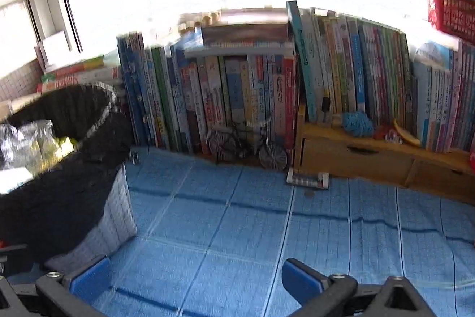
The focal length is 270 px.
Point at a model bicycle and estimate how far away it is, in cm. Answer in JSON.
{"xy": [227, 145], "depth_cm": 56.2}
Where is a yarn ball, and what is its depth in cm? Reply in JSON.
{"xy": [357, 123], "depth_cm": 42.4}
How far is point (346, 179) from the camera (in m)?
0.487
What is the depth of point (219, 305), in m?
0.348
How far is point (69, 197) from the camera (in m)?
0.268
